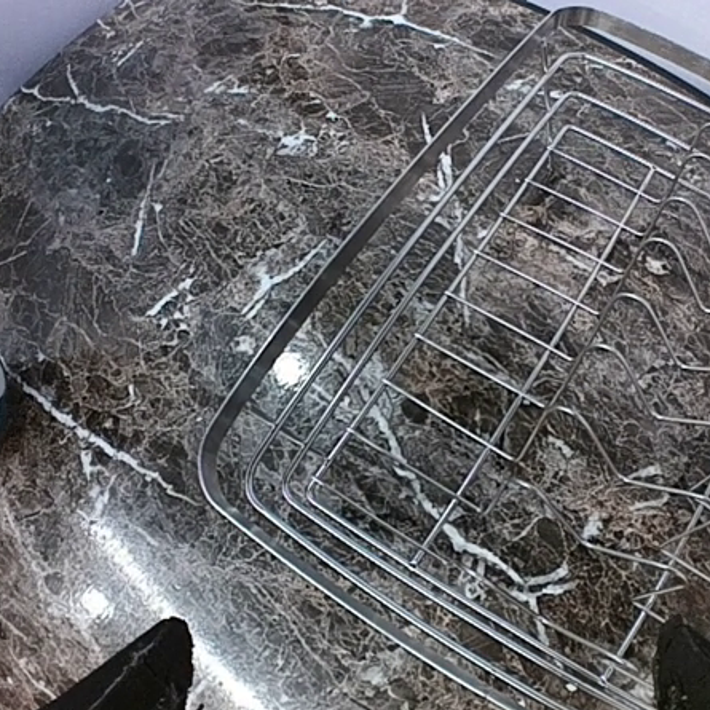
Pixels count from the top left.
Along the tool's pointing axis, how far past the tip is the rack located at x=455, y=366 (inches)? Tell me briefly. 8.5 inches more.
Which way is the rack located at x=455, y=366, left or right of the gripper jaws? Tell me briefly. From what I can see, right.
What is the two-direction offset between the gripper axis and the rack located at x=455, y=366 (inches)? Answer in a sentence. Go 0.7 inches right and 1.4 inches down.
